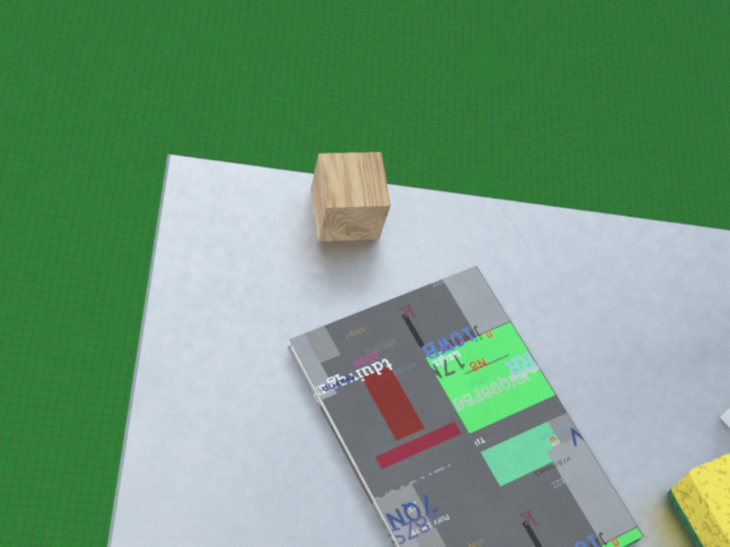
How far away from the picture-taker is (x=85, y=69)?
1.981 metres

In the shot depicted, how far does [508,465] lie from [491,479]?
1.4cm

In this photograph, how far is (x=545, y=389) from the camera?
765 millimetres

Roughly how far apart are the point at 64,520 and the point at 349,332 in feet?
3.229

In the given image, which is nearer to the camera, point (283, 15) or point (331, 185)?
point (331, 185)

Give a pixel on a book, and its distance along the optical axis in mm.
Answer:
(458, 425), 743 mm

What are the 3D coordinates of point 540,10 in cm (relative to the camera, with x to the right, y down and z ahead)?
(30.3, -45.5, 220.6)

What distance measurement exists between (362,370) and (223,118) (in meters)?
1.284

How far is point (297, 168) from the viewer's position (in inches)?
77.05

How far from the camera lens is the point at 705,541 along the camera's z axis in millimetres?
731

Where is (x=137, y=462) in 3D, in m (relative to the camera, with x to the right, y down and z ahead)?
(-0.127, 0.105, 0.711)

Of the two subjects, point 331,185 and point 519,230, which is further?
point 519,230

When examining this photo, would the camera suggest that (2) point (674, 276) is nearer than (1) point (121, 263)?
Yes

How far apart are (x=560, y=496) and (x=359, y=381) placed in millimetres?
133

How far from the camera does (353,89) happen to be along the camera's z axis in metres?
2.051

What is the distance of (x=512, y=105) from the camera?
2.090m

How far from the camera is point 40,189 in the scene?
1862 millimetres

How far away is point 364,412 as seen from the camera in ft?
2.419
